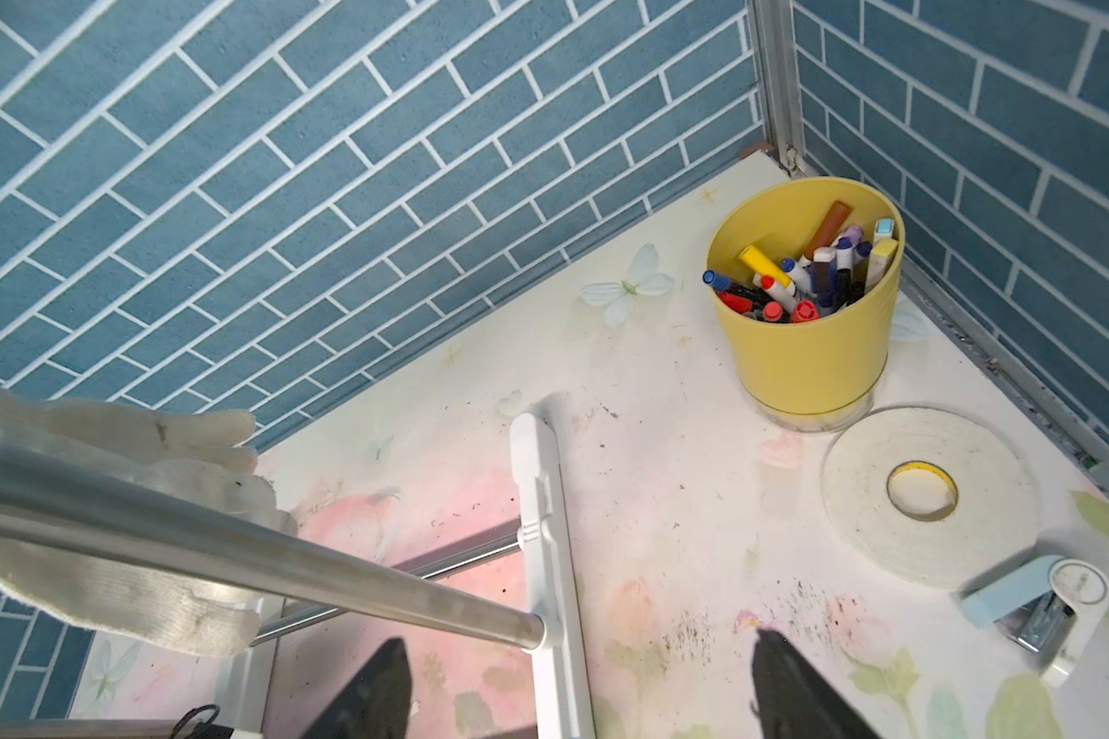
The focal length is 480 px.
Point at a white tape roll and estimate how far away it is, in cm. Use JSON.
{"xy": [972, 521], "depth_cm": 32.5}
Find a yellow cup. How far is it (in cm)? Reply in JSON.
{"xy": [808, 369], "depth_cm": 32.4}
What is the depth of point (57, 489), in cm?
13.7
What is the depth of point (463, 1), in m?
0.45
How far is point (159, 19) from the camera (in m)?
0.40
